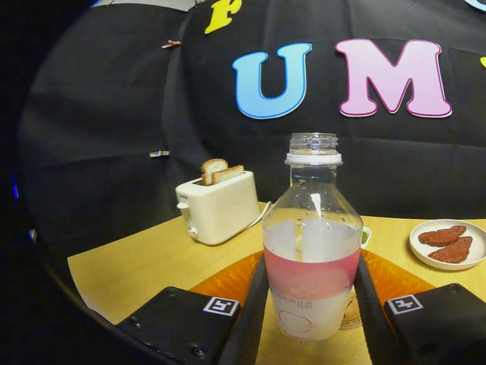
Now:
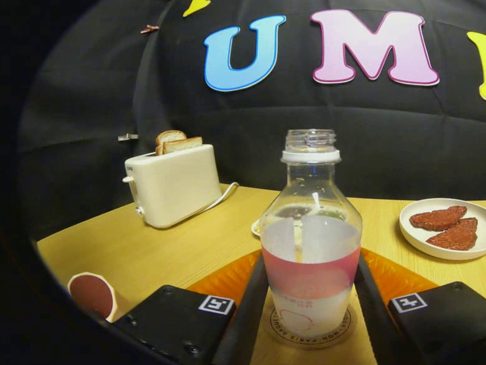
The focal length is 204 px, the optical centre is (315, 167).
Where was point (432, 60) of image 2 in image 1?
[447, 91]
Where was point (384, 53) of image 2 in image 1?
[403, 87]
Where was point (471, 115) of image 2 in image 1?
[479, 142]
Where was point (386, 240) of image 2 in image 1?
[397, 253]
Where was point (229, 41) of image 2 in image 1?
[257, 68]
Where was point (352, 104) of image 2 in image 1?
[374, 136]
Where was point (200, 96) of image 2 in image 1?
[230, 117]
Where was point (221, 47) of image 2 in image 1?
[250, 73]
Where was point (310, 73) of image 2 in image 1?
[337, 106]
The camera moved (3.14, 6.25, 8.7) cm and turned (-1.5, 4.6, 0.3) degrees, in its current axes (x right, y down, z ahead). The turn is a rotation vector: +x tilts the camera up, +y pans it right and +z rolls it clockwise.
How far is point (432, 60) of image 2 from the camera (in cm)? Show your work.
Match in image 1: (447, 91)
Lens distortion: too large to triangulate
Estimated depth ≈ 40.7 cm
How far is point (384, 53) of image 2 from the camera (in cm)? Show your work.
Match in image 1: (403, 87)
Lens distortion: too large to triangulate
Estimated depth ≈ 43.6 cm
